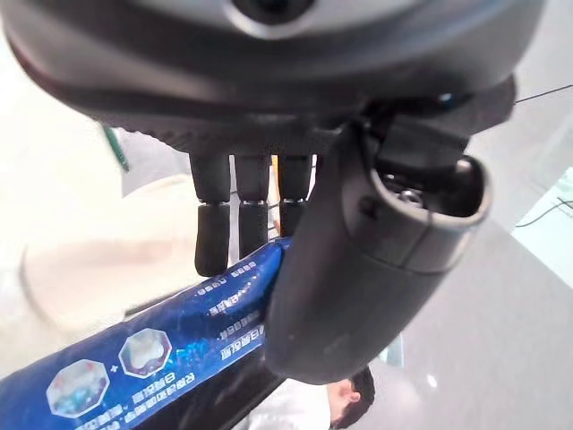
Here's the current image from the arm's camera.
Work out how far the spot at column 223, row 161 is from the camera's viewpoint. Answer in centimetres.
About 12.8 centimetres.

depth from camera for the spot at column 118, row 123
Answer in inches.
About 2.3 inches.

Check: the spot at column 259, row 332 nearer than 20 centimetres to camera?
Yes.

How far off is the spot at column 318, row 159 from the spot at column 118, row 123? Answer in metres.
About 0.057 metres.

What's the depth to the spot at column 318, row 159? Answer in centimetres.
About 9.0 centimetres.

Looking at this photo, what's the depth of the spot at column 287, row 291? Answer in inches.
About 3.0 inches.

